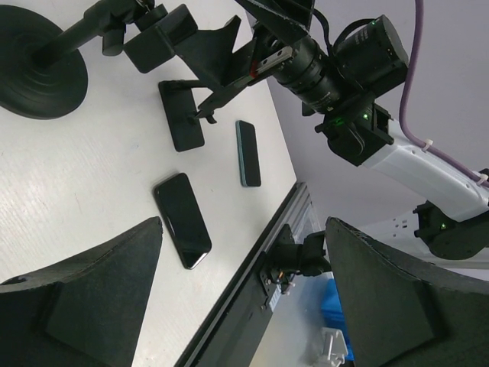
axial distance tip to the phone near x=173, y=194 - 0.20 meters.
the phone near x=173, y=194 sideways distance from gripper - Left by 0.11 meters.
